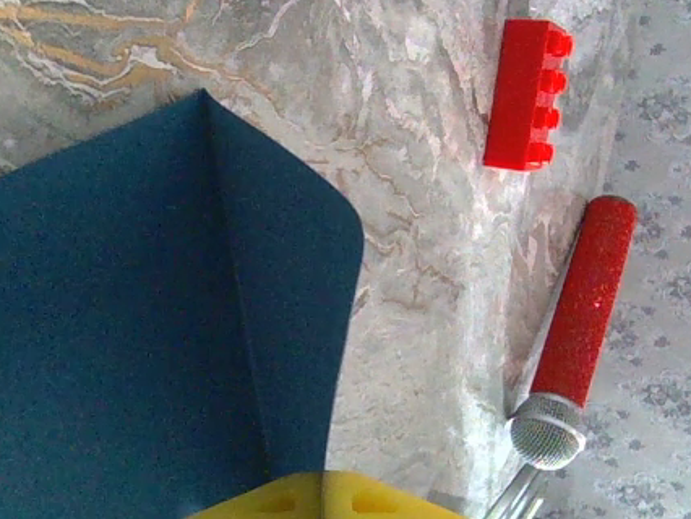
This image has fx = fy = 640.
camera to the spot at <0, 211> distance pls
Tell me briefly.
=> I'd estimate 3.8 inches.
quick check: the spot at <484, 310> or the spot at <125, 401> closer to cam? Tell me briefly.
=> Going with the spot at <125, 401>.
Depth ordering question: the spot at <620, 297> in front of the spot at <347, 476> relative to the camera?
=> nope
